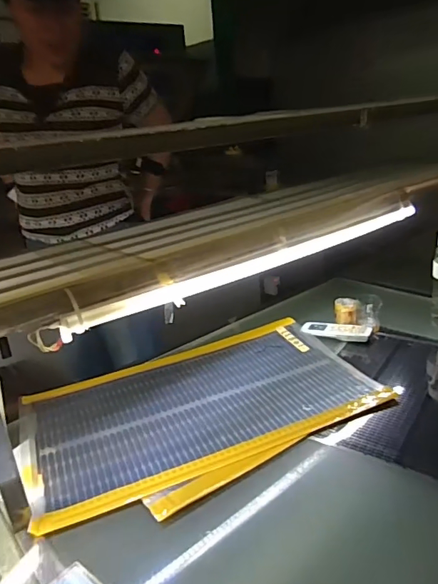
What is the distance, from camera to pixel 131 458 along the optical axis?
786mm

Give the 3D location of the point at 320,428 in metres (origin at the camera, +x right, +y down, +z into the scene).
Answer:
(0.173, 0.231, 0.799)

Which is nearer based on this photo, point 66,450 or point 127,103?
point 66,450

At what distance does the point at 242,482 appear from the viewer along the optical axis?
741 mm

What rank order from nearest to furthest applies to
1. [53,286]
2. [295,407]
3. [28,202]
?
[53,286] → [295,407] → [28,202]

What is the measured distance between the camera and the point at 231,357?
1.086m

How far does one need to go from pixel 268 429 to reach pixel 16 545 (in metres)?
0.421

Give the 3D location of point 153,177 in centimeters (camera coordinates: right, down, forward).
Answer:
(-20.0, -35.1, 143.8)

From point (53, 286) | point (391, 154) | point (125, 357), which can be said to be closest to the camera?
point (53, 286)

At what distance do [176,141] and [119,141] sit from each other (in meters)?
0.085

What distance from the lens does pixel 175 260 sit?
748mm

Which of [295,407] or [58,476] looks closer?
[58,476]

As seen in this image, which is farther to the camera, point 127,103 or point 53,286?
point 127,103

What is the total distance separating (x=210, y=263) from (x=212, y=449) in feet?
1.026

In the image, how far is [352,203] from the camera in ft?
3.541

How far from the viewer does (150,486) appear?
2.341 feet

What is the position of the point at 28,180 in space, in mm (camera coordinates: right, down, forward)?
(-511, -297, 1257)

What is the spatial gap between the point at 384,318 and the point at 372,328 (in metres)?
0.247

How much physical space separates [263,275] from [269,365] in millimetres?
1950

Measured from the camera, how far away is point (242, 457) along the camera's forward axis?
75.6cm

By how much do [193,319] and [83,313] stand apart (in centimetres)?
186.0

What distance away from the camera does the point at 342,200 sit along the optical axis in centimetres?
109.0

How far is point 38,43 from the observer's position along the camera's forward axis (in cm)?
112.3
